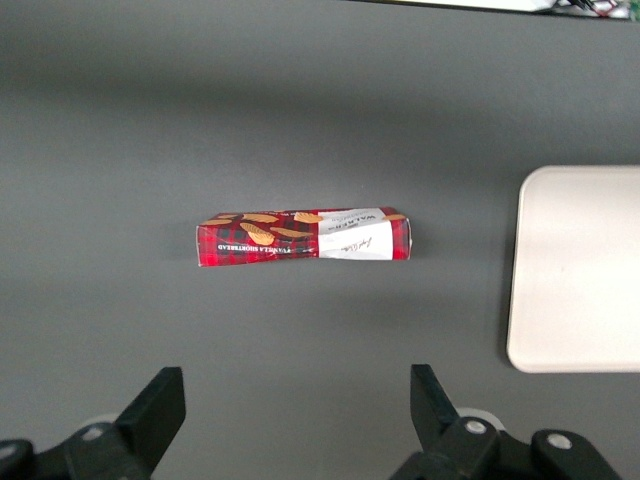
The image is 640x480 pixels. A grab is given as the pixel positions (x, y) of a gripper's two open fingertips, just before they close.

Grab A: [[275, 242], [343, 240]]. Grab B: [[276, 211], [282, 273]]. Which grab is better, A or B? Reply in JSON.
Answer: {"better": "B", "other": "too_narrow"}

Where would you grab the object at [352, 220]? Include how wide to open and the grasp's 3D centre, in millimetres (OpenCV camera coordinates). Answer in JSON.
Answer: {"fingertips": [[307, 274], [310, 207]], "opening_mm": 70, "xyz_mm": [-14, -4, 403]}

